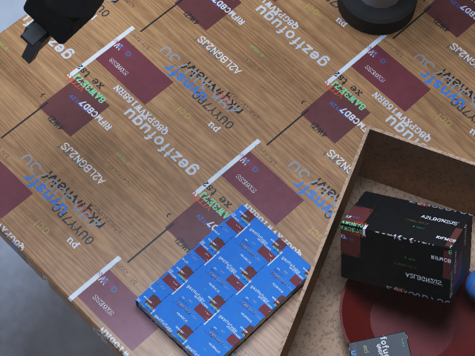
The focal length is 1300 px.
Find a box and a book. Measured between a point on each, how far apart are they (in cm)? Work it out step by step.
Box: pixel (406, 246), depth ≈ 147.1 cm
Book: pixel (225, 287), depth ≈ 155.8 cm
Gap across the image ≈ 21.2 cm
Depth gap = 155.8 − 147.1 = 8.7 cm
Straight-line distance = √(gap across the image² + depth gap²) = √(21.2² + 8.7²) = 22.9 cm
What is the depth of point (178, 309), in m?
1.54
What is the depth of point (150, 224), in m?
1.62
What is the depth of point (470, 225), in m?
1.50
